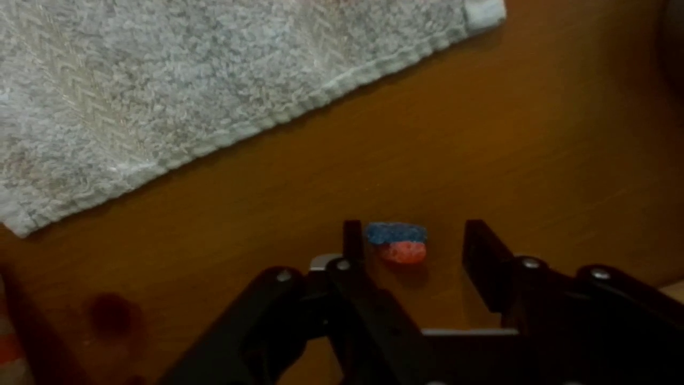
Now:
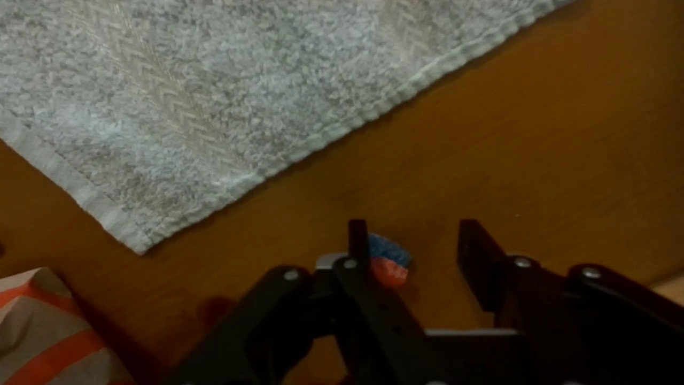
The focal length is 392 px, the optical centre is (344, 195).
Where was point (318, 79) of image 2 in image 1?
[228, 73]
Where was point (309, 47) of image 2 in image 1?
[220, 39]
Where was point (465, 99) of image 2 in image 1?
[379, 114]
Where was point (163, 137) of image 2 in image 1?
[56, 112]
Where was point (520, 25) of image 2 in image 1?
[434, 48]
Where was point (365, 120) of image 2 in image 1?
[276, 121]
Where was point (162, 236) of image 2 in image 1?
[48, 220]
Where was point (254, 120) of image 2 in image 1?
[157, 106]
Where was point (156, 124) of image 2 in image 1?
[50, 98]
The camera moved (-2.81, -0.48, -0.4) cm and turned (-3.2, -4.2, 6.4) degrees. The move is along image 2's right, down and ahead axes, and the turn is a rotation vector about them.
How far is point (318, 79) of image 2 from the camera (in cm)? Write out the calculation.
Match in image 1: (228, 73)
Lens distortion: small
Corrected for the turn = (228, 73) rotated by (3.2, 4.2, -6.4) degrees = (243, 64)
Shift in x = 243 - 318 = -75 px
Pixels from centre = 243 - 344 = -101 px
Depth = (focal length * move right - pixels from centre * move ahead) / shift = (392 * (-2.81) - (-101) * (-0.4)) / (-75) = (-1101.52 - 40.4) / (-75) = -1141.92 / (-75) = 15.2 cm
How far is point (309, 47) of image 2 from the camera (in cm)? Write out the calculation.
Match in image 1: (220, 39)
Lens distortion: small
Corrected for the turn = (220, 39) rotated by (3.2, 4.2, -6.4) degrees = (231, 30)
Shift in x = 231 - 309 = -78 px
Pixels from centre = 231 - 344 = -113 px
Depth = (focal length * move right - pixels from centre * move ahead) / shift = (392 * (-2.81) - (-113) * (-0.4)) / (-78) = (-1101.52 - 45.2) / (-78) = -1146.72 / (-78) = 14.7 cm
